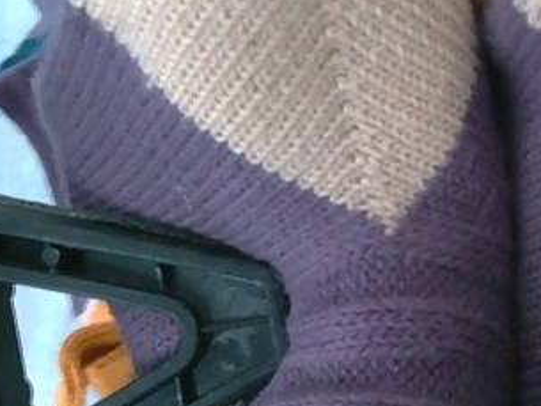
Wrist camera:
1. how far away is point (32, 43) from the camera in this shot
Depth: 33.8 centimeters.
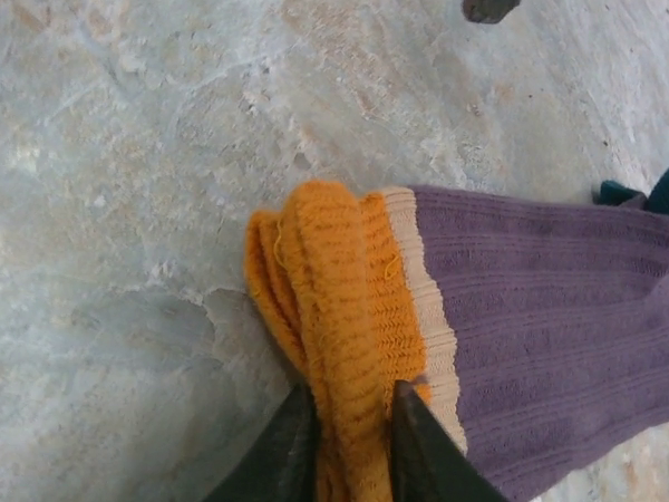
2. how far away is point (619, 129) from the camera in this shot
Depth: 22.8 centimeters.
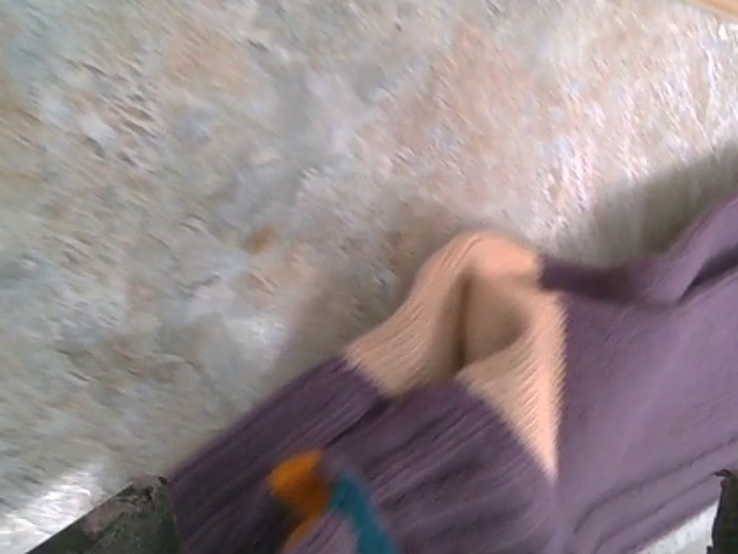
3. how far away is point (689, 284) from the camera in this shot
Depth: 15.3 centimeters.
